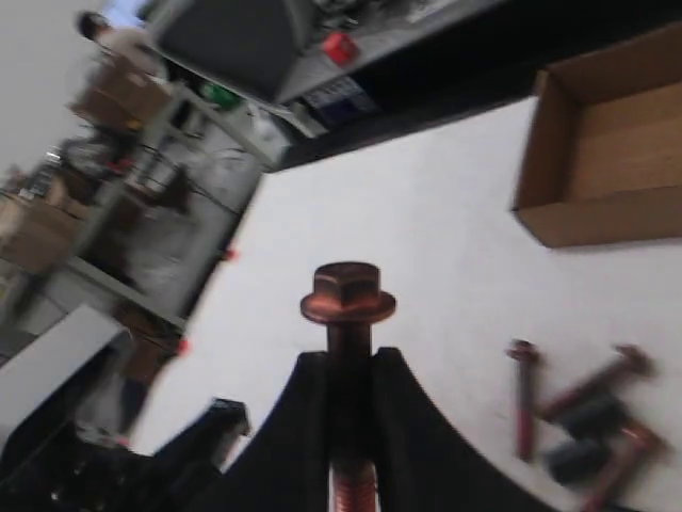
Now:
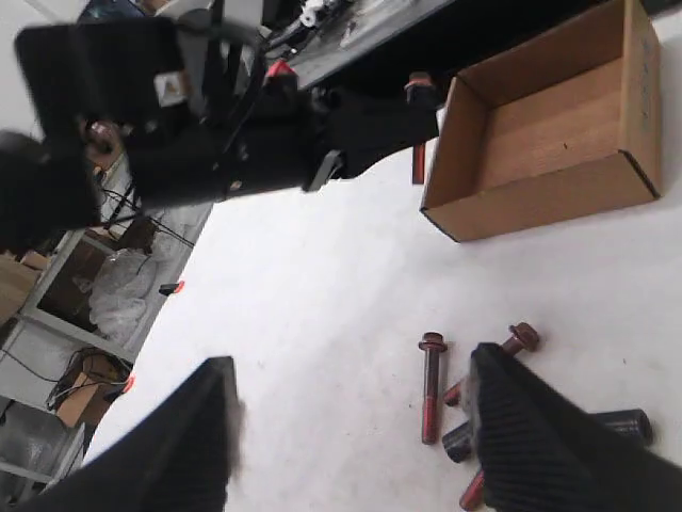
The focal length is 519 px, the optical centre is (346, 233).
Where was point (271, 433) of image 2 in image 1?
hidden
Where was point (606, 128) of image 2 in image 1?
out of view
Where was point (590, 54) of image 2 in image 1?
out of view
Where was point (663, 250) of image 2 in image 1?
out of view
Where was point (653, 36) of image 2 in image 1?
out of view
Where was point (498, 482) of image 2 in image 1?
on the gripper
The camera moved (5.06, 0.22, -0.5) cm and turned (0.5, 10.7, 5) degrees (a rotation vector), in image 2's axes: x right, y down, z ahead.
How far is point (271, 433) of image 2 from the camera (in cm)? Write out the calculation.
Match in image 1: hidden, so can't triangulate
Estimated depth ≈ 44.5 cm
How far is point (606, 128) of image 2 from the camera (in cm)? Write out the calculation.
Match in image 1: out of view, so can't triangulate
Estimated depth ≈ 37.5 cm
